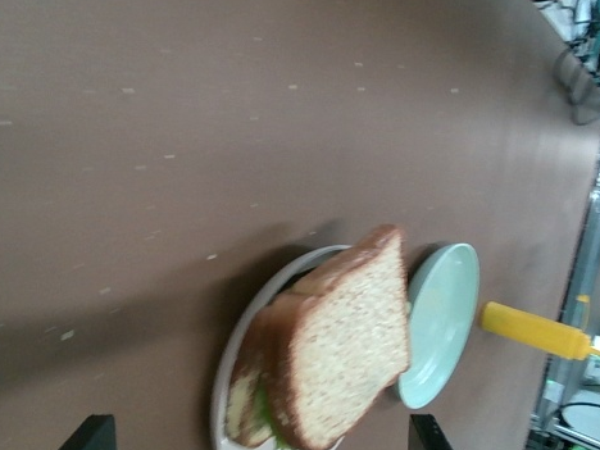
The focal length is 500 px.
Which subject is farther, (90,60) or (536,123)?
(536,123)

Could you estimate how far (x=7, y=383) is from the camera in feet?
0.725

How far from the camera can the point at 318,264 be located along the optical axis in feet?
1.183

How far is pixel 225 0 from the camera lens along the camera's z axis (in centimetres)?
27.2

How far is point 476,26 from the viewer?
0.533 meters

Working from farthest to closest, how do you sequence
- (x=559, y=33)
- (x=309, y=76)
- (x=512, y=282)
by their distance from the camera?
(x=512, y=282) → (x=559, y=33) → (x=309, y=76)

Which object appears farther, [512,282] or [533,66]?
[512,282]

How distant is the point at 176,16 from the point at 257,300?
17.3 cm

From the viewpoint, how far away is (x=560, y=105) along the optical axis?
89.0 cm

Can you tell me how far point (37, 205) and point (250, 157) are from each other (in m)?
0.132

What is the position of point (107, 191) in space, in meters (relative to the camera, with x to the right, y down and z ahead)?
(-0.094, -0.016, 0.241)

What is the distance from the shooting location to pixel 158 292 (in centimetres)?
27.8

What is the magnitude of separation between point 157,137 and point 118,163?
0.083ft

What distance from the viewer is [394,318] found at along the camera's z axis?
1.268 ft

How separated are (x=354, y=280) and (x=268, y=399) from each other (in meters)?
0.095

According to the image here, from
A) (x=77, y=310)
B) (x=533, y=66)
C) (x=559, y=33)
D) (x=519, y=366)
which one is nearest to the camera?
(x=77, y=310)

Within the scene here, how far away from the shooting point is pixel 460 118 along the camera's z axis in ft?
1.814

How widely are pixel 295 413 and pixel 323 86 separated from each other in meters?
0.222

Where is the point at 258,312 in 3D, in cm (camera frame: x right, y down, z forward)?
(-2.6, 5.5, 31.3)

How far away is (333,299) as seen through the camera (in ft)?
1.036

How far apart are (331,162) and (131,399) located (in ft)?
0.705

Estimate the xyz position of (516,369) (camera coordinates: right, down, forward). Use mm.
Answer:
(481, 323, 1097)

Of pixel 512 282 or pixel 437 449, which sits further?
pixel 512 282
